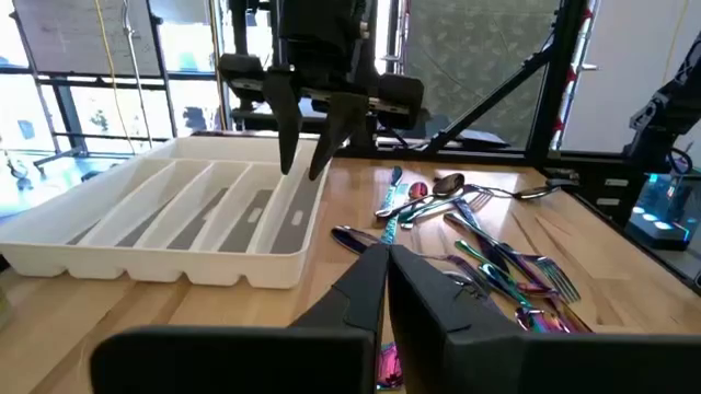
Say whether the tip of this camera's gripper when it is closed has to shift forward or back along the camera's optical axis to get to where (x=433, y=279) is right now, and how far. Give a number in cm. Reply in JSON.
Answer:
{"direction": "back", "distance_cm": 3.0}

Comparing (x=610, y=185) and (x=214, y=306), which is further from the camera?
(x=610, y=185)

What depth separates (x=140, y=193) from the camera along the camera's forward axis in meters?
0.47

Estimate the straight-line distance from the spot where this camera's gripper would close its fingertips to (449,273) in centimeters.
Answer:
30.8

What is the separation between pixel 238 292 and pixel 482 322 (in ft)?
1.10

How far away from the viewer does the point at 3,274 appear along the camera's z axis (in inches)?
14.45

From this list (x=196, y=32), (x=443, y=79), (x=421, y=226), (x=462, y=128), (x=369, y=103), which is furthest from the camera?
(x=196, y=32)

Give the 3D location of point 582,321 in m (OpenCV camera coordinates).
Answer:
(0.219, 0.115, 0.337)

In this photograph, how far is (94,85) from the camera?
3142mm

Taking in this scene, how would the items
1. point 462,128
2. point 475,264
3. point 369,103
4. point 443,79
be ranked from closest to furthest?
point 369,103
point 475,264
point 462,128
point 443,79

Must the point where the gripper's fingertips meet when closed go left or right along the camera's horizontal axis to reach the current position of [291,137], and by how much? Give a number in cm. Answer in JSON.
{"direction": "left", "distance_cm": 6.6}

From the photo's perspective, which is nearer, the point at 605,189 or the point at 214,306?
the point at 214,306

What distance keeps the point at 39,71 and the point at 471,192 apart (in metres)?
4.06

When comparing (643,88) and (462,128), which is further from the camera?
(643,88)

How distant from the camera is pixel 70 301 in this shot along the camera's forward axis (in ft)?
1.09

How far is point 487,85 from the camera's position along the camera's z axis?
2311 millimetres

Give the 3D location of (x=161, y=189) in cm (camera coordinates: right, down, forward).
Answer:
(-28.2, -1.6, 51.7)

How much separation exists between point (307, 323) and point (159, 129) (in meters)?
3.78

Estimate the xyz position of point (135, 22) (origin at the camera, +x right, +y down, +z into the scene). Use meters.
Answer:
(-1.843, -1.506, 2.956)

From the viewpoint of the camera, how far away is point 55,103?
3202 millimetres

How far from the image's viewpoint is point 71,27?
9.710ft

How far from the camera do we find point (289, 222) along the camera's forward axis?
0.48 metres

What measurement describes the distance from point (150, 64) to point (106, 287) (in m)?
3.38

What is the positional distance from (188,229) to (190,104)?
10.571 feet

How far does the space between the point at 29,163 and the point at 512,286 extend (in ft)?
13.86

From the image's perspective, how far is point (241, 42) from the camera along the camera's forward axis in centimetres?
115.5

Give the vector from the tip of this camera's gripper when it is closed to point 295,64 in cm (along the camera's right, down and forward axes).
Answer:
(-6.2, -14.1, 20.5)
